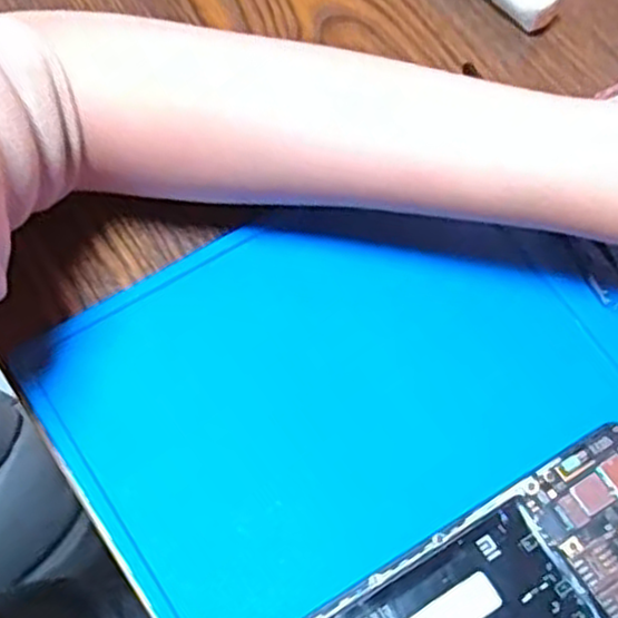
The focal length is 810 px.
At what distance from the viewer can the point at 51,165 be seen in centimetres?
27.1

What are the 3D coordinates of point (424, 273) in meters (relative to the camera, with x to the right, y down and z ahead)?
(0.045, -0.012, 0.319)

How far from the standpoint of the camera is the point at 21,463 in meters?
0.604

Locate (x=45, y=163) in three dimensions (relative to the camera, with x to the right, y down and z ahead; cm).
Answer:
(-8.5, -4.5, 26.8)

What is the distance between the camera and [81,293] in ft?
1.029

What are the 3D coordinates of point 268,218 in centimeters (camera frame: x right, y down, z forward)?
(-1.5, -3.3, 31.9)

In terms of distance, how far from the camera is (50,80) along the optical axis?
0.874 ft

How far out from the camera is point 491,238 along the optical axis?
32.1cm

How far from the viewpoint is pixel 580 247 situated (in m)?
0.322

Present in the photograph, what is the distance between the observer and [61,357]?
0.966 ft

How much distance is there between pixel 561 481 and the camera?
27.5cm

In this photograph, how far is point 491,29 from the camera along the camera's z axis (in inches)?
14.83
